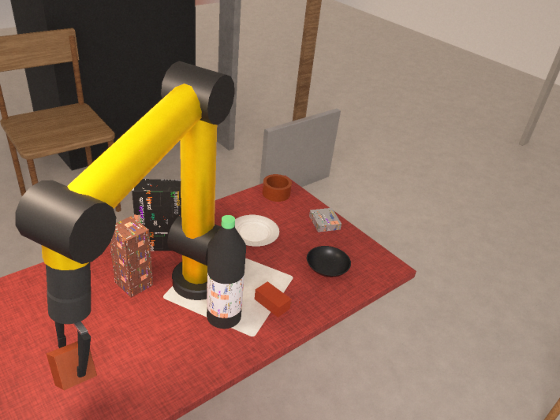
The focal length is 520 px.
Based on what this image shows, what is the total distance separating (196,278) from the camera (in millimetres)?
1342

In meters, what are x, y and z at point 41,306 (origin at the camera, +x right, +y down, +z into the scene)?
(-0.600, 0.242, 1.286)

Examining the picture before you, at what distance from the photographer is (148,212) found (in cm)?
141.1

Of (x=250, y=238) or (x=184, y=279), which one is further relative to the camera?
(x=250, y=238)

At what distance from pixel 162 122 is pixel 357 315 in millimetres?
1608

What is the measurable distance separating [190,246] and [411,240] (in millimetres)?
1798

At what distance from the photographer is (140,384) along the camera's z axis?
44.70 inches

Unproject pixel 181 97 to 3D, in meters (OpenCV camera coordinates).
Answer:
(-0.193, -0.219, 1.009)

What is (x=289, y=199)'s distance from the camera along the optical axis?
1.770 metres

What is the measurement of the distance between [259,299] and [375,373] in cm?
94.0

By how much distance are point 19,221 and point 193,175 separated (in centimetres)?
42.2

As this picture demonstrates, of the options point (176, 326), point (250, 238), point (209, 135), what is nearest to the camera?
point (209, 135)

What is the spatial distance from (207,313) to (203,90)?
56.9 centimetres

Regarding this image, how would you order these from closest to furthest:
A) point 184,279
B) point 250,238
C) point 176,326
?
1. point 176,326
2. point 184,279
3. point 250,238

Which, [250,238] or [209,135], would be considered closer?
[209,135]

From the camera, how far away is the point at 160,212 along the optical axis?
1.415 metres

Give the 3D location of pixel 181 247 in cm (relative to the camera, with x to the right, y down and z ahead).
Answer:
(-24.4, 9.2, 128.0)

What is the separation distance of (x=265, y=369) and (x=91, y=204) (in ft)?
4.659

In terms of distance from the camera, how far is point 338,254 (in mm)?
1532

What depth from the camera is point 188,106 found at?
1.009 metres

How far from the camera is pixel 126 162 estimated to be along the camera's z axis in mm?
891

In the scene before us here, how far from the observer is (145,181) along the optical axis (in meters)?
1.404
